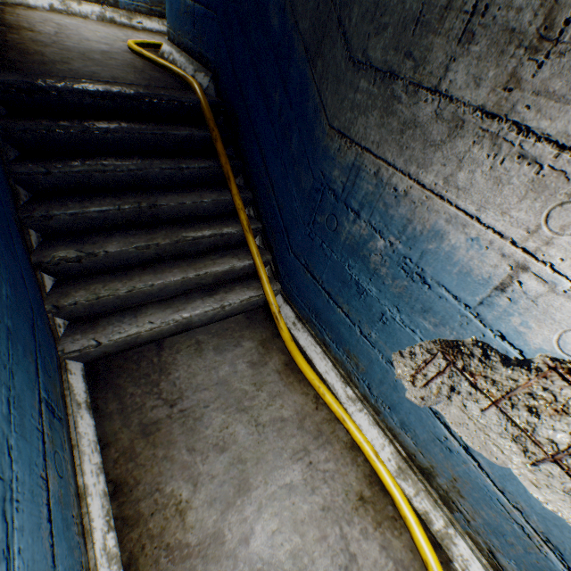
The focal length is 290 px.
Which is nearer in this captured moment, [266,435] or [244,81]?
[266,435]

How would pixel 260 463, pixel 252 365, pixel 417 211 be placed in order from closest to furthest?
pixel 417 211
pixel 260 463
pixel 252 365

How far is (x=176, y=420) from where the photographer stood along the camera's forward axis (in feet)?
6.13

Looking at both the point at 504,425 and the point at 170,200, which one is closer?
the point at 504,425

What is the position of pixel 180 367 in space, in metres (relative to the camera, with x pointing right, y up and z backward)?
(-0.78, -0.61, -2.13)

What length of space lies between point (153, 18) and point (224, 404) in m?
6.09

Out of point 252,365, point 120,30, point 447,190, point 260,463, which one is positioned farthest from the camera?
point 120,30

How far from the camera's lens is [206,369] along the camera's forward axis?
85.0 inches

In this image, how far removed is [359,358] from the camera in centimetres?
203

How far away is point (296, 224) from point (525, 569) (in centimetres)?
232

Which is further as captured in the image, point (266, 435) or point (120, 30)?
point (120, 30)

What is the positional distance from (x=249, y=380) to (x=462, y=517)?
1.52 meters

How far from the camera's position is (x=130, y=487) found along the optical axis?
1.58 meters

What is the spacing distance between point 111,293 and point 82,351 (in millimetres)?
410

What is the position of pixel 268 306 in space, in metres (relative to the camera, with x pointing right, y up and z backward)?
(-0.15, -0.19, -2.56)

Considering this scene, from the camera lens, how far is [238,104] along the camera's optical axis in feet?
8.27

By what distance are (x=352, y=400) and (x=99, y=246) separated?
215cm

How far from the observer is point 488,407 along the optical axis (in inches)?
53.2

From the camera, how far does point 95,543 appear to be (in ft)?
4.31

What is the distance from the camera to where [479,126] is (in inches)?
43.8

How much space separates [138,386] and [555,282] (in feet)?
7.57

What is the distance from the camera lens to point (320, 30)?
1.61 m

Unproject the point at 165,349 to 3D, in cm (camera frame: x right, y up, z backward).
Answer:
(-93, -49, -220)
